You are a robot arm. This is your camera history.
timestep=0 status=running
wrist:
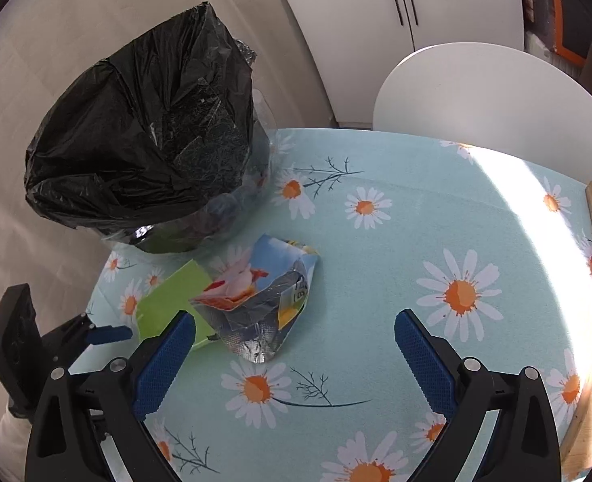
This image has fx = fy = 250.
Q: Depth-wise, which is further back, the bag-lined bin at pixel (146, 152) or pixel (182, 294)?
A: pixel (182, 294)
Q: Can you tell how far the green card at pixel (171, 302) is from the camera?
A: about 18.6 centimeters
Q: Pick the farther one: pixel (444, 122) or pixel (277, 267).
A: pixel (444, 122)
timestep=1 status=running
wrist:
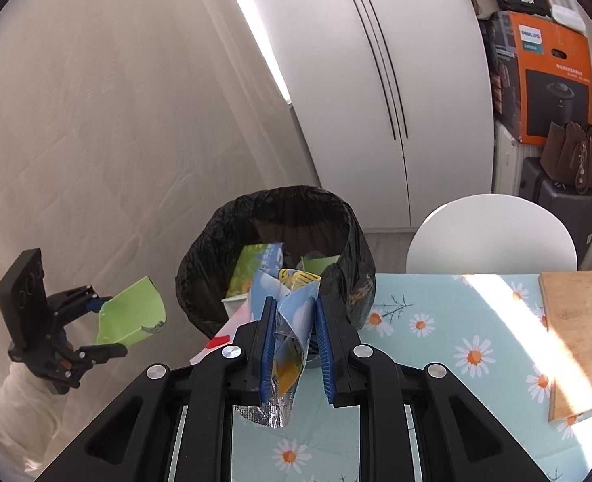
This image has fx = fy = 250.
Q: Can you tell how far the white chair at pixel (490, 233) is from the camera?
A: about 36.3 centimeters
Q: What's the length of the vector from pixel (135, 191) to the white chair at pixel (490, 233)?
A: about 76.3 centimeters
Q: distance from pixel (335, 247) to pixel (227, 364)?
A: about 32.0 centimeters
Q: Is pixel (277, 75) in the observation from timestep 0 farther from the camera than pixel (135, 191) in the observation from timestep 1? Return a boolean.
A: true
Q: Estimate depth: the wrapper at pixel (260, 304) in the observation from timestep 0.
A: about 15.0 centimeters
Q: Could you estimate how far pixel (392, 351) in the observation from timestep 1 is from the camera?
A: about 31.4 centimeters
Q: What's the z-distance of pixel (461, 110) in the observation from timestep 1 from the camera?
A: about 82.9 centimeters
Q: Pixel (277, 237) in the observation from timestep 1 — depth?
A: about 43.3 centimeters
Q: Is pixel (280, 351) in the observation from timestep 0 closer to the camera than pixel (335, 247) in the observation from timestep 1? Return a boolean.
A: true
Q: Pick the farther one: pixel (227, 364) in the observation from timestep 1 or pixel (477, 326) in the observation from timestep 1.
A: pixel (477, 326) in the observation from timestep 1
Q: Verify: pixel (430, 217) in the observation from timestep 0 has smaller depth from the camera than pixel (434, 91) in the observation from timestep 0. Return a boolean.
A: true
